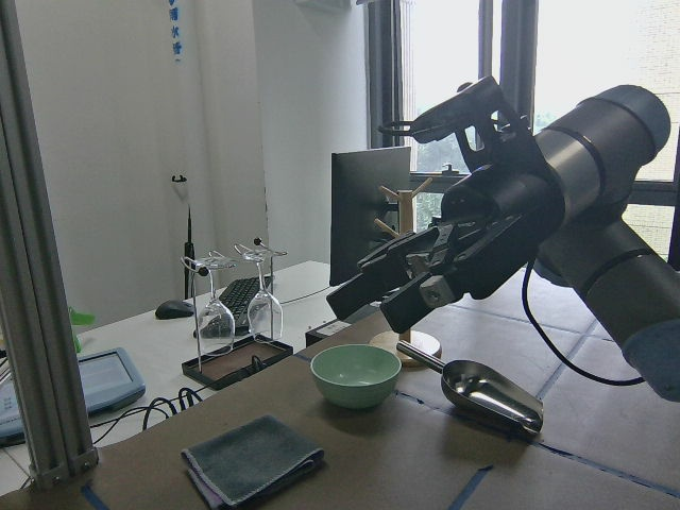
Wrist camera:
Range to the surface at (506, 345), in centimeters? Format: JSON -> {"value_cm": 92.6}
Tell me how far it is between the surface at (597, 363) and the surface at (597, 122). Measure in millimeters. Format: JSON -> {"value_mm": 633}
